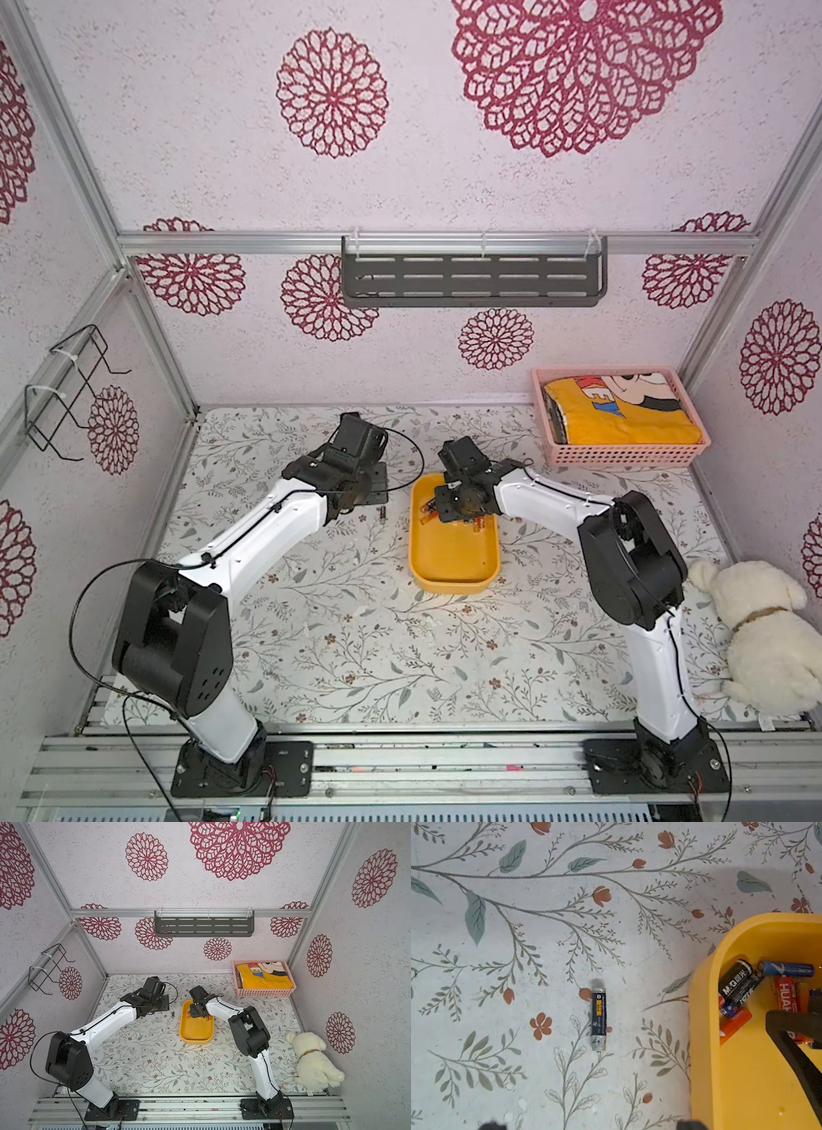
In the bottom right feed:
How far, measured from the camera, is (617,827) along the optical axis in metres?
0.283

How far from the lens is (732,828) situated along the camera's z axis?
29.9cm

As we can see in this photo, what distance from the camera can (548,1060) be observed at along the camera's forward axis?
252 millimetres

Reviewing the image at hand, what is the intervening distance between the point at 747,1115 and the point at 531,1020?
0.549 feet

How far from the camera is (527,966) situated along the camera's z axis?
258 mm

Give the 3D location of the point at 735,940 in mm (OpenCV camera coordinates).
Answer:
(72, -21, 219)

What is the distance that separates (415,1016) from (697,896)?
228mm

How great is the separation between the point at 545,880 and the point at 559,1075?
0.137 m

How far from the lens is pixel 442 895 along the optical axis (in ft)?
0.834

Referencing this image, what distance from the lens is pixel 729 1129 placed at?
0.261 m

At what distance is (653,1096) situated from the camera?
0.261 meters

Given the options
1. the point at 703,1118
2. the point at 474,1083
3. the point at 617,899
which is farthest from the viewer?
the point at 617,899

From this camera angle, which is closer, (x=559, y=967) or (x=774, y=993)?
(x=559, y=967)

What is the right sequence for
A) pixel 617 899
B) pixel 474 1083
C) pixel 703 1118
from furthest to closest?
pixel 617 899 > pixel 474 1083 > pixel 703 1118

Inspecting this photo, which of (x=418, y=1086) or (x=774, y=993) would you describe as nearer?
(x=418, y=1086)

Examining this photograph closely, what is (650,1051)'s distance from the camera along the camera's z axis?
0.265 m

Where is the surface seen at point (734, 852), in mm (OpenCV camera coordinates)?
(100, -100, 296)

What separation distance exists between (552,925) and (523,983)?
0.154 ft

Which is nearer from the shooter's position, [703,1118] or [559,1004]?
[703,1118]

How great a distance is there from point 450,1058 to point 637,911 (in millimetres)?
169

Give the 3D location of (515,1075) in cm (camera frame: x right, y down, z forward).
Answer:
(-7.1, 6.4, 24.8)

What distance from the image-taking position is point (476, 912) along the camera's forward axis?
0.842 feet

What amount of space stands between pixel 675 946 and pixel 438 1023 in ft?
0.595
